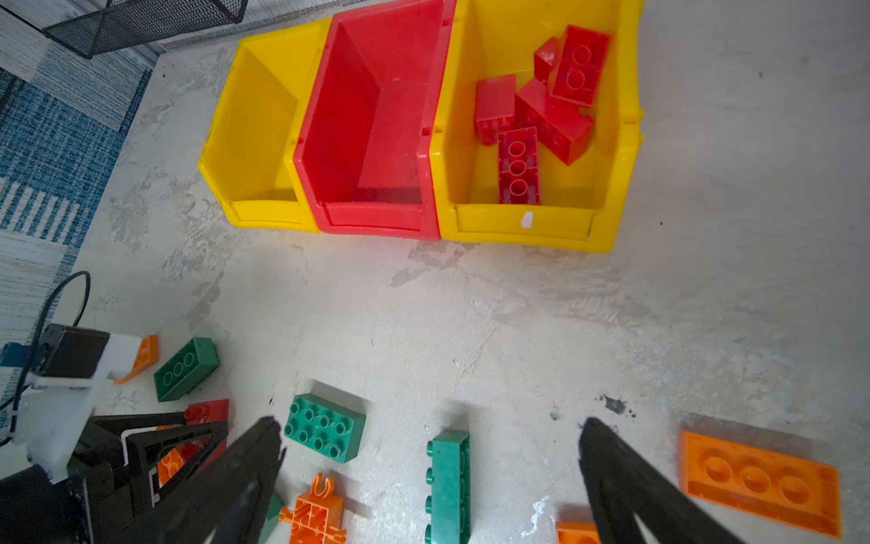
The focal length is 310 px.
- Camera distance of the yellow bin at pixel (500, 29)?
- 25.1 centimetres
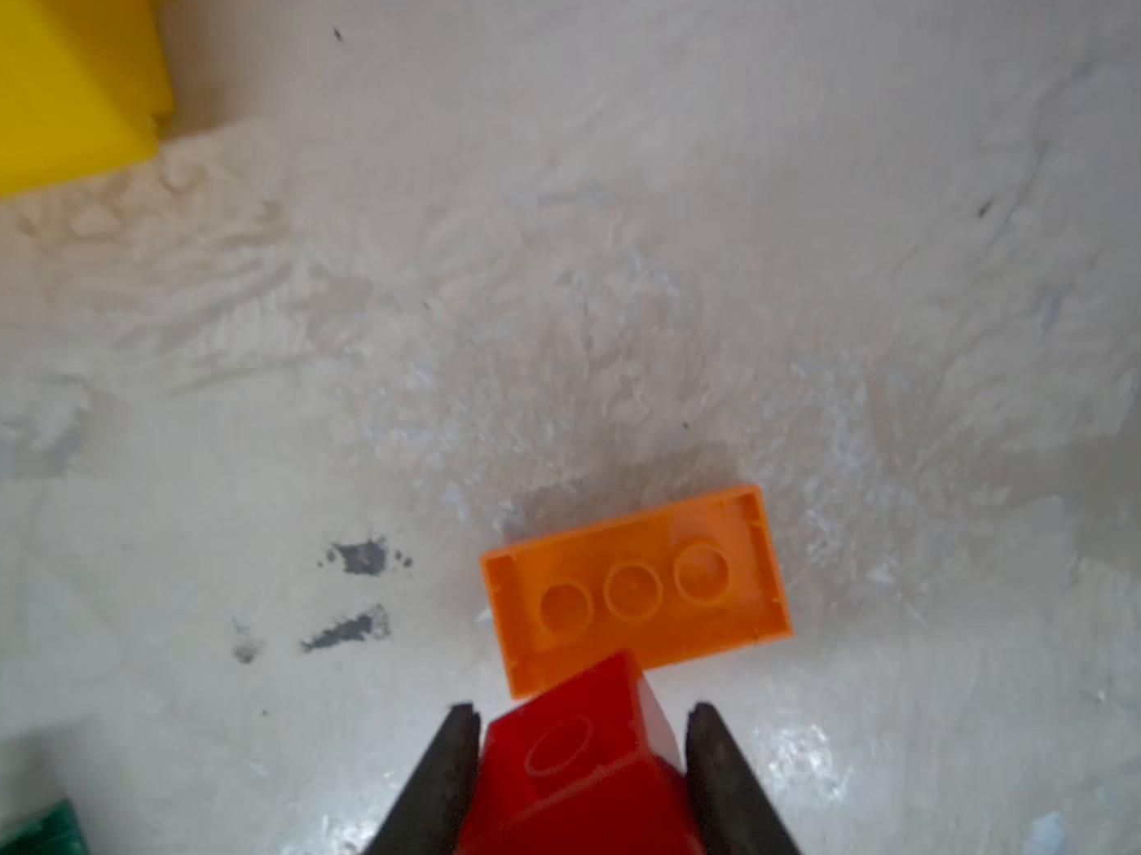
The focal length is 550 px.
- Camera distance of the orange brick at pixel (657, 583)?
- 12.3 centimetres
